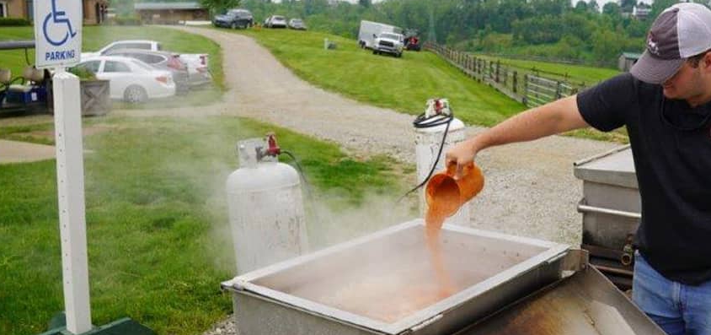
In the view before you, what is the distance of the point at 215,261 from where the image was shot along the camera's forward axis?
644 centimetres

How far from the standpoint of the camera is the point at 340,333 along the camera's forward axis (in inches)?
96.5

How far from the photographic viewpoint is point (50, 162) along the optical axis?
10935mm

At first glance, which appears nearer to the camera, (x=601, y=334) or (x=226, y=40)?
(x=601, y=334)

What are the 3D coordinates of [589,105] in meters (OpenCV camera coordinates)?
(0.92, -0.24, 2.96)

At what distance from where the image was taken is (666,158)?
2.70 m

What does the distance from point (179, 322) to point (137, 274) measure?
3.61ft

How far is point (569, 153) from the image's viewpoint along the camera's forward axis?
1232 cm

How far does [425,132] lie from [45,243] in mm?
3866

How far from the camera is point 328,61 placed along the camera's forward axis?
1322 inches

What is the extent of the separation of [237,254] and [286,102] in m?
15.3

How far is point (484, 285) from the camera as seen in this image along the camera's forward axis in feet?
8.95

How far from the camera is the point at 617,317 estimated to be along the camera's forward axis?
9.31 ft

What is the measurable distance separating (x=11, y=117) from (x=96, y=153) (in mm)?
6177

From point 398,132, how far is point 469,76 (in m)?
20.8

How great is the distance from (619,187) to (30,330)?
154 inches

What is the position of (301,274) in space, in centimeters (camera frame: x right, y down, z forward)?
(-22, 44, 313)

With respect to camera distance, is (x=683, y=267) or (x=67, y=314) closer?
(x=683, y=267)

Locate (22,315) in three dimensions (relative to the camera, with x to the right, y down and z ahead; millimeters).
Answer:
(-2264, 1008, 5282)

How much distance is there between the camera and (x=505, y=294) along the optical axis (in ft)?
9.31

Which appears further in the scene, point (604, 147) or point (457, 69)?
point (457, 69)

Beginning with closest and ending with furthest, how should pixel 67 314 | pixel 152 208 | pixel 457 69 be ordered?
pixel 67 314, pixel 152 208, pixel 457 69

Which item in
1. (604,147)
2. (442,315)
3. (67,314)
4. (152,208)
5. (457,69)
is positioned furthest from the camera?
(457,69)
